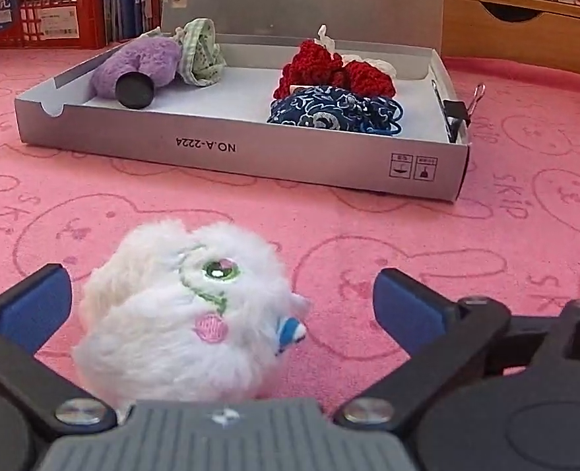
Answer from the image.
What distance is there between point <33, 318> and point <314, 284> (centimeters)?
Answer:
13.0
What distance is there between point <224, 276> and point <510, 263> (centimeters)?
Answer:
15.4
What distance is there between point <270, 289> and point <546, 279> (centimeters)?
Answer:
14.8
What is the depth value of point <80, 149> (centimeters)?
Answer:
30.1
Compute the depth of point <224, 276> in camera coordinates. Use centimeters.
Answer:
14.9
